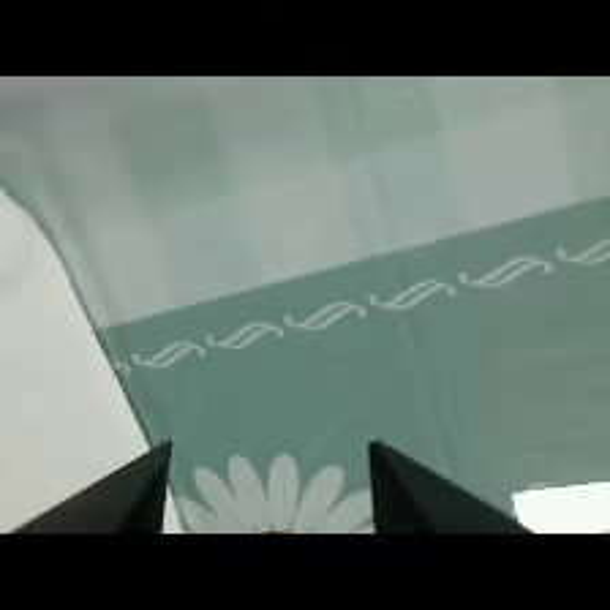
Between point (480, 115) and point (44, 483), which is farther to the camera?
point (44, 483)

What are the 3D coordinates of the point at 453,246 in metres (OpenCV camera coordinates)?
(0.076, -0.037, 0.252)

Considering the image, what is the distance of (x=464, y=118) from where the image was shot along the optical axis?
23.5 cm

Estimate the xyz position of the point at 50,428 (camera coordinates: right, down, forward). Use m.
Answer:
(-0.109, 0.046, 0.318)

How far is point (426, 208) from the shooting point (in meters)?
0.25

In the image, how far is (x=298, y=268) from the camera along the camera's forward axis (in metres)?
0.27

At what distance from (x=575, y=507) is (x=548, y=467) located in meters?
0.03

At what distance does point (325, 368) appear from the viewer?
0.919 feet

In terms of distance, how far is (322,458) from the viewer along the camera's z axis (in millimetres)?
298

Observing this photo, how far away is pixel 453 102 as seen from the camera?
0.767ft

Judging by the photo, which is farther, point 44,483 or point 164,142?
point 44,483

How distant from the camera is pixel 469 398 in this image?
27.4 centimetres

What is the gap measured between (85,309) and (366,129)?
147 millimetres

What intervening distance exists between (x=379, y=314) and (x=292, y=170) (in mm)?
71

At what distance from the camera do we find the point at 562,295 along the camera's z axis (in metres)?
0.25

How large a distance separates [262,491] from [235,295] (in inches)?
4.04

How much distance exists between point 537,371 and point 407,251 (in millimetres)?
76

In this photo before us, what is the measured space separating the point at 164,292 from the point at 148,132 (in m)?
0.07

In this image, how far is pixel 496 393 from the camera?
27.1 centimetres

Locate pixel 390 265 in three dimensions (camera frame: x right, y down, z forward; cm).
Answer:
(5.2, -3.0, 25.9)

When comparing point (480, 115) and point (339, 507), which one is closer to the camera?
point (480, 115)
